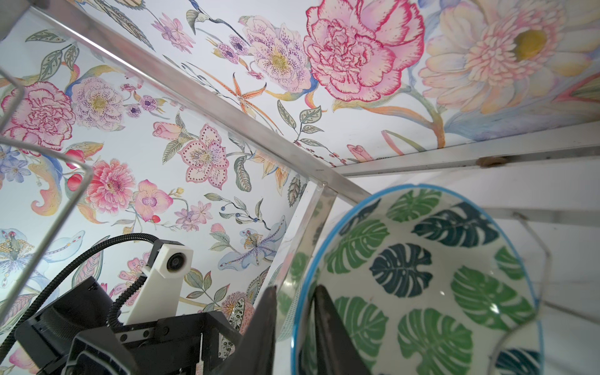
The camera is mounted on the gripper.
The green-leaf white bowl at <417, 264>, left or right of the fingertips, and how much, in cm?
8.2 cm right

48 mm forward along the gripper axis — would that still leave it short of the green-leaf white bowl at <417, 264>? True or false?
false

